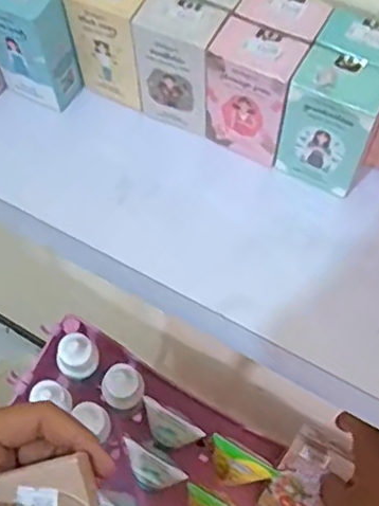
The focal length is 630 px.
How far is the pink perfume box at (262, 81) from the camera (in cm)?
36.4
